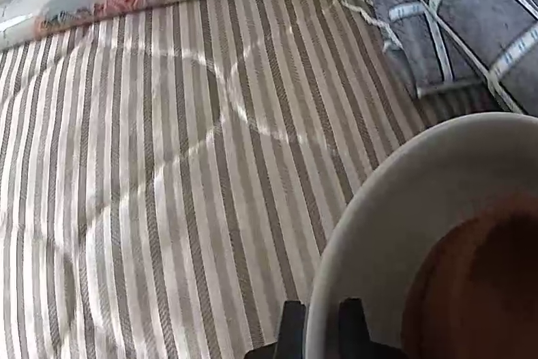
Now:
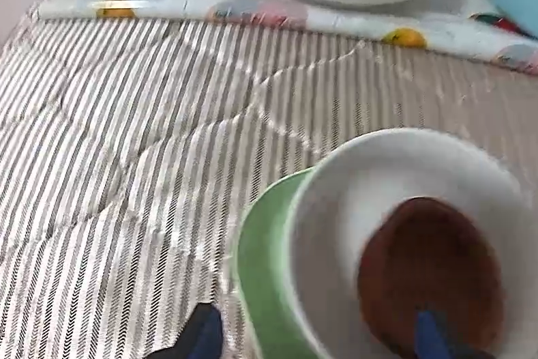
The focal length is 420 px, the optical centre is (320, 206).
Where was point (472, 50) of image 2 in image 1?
[2, 37]
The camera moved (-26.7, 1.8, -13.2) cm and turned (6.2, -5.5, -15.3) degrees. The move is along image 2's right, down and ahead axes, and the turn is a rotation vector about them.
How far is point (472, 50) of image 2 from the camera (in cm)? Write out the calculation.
In image 1: (2, 37)
Lens distortion: too large to triangulate
Depth ≈ 33.2 cm
